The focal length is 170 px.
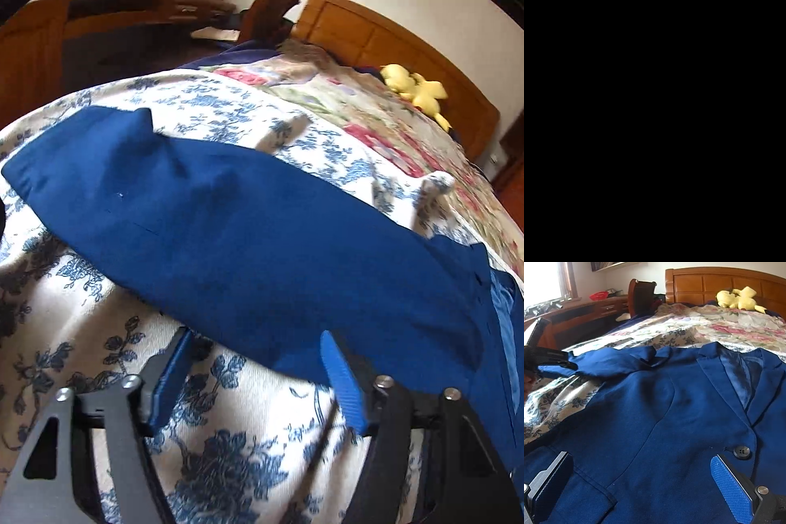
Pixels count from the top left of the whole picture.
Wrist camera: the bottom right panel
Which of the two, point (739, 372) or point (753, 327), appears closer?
point (739, 372)

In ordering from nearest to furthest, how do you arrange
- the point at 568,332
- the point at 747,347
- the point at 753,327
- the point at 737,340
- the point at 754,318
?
1. the point at 747,347
2. the point at 737,340
3. the point at 753,327
4. the point at 754,318
5. the point at 568,332

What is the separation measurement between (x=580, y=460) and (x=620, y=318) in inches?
63.45

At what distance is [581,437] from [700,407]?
0.17 metres

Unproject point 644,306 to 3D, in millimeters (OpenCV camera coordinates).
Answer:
(-75, -750, 1287)

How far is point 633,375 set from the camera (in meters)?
0.30

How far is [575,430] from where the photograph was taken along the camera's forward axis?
19.8 cm

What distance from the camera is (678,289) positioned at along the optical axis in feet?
5.04

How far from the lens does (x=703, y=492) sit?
0.12 meters

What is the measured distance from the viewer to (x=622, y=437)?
18.5 centimetres

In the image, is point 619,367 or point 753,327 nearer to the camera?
point 619,367

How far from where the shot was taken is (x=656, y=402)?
0.24 metres

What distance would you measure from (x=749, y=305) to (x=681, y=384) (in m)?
1.41

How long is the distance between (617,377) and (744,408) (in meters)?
0.23

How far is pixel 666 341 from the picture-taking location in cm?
50.6

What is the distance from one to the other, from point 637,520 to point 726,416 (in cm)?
16.8

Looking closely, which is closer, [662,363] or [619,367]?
[619,367]

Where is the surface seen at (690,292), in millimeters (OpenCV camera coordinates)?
(394, -1060, 1495)

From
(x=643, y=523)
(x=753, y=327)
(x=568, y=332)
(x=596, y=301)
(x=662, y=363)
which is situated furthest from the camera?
(x=596, y=301)

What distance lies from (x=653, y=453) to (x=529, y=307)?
141.8 centimetres

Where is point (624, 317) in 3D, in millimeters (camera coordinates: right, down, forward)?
(-283, -745, 1498)

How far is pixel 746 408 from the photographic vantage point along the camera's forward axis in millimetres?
219

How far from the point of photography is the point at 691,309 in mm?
1288
